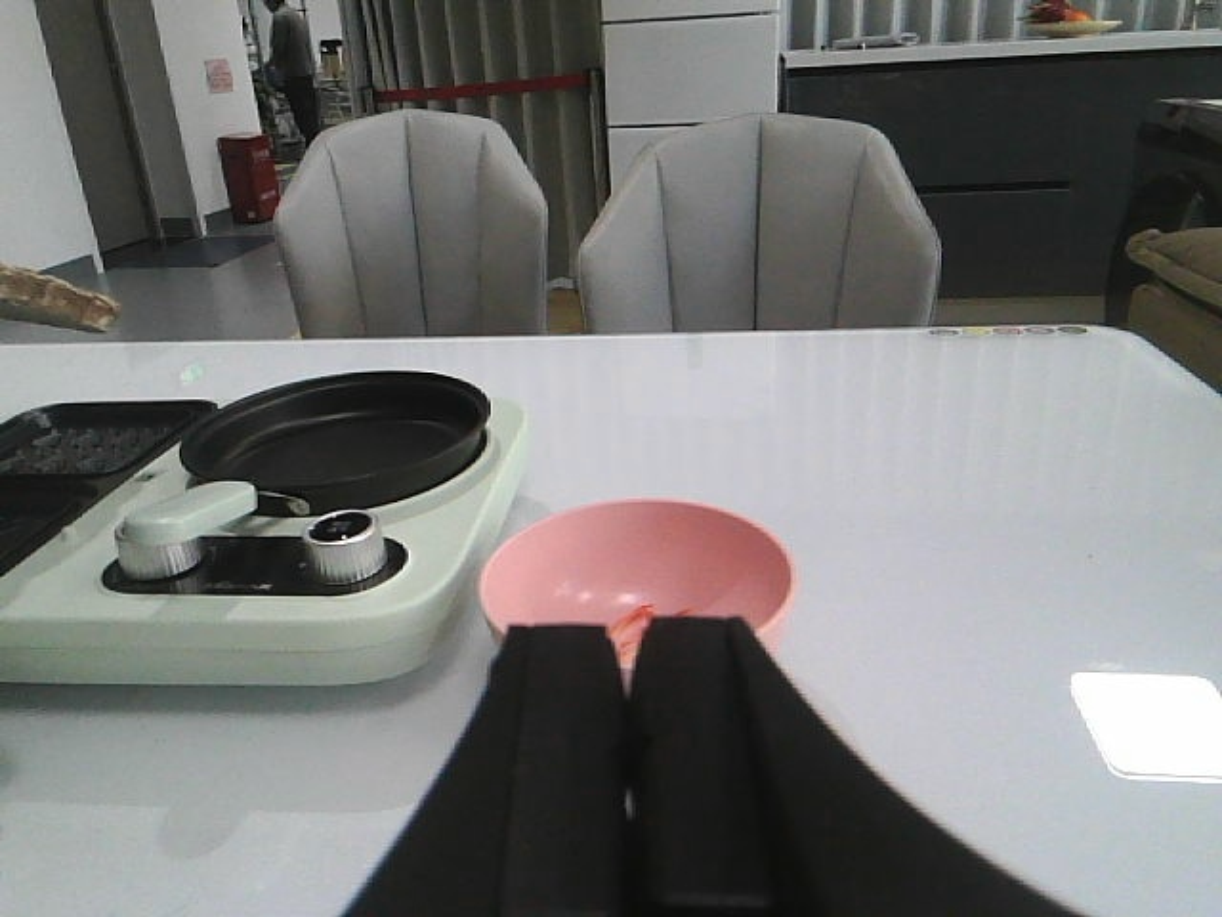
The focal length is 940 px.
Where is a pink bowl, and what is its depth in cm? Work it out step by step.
Pixel: (587, 564)
Endpoints: (488, 564), (793, 577)
Size in pixels = sqrt((793 - 488)^2 + (577 - 564)^2) = 305 px
True size: about 12.9 cm
Distance from the camera = focal length * true size / size in pixels = 940 * 12.9 / 305 = 39.8 cm
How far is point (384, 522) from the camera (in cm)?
44.8
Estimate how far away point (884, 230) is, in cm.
122.2
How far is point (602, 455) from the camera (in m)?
0.657
